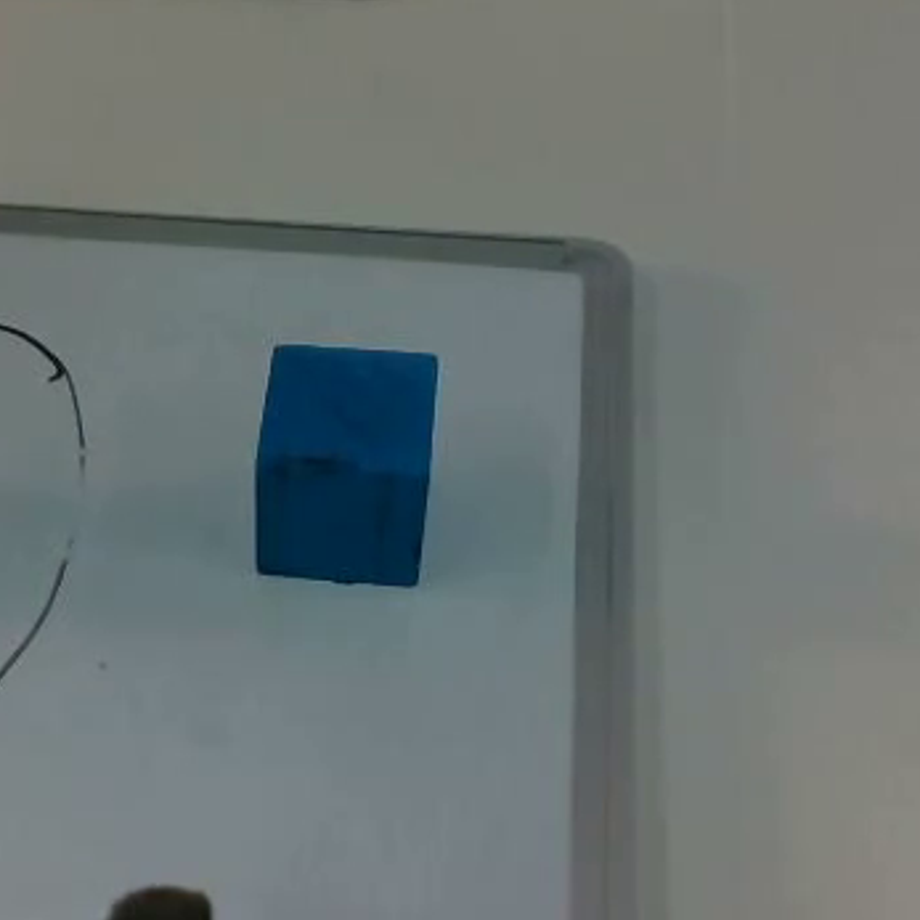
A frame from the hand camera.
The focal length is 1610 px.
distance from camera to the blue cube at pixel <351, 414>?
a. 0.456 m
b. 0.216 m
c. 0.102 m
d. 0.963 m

a

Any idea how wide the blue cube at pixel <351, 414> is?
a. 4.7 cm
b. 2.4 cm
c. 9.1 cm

a

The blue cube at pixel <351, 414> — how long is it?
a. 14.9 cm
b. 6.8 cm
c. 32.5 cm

b

